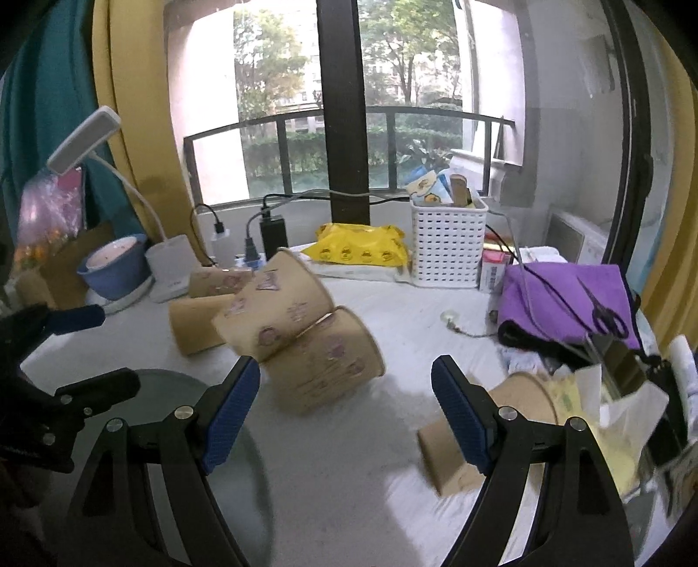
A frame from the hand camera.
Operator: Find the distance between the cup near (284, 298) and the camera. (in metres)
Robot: 0.194
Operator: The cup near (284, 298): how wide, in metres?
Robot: 0.056
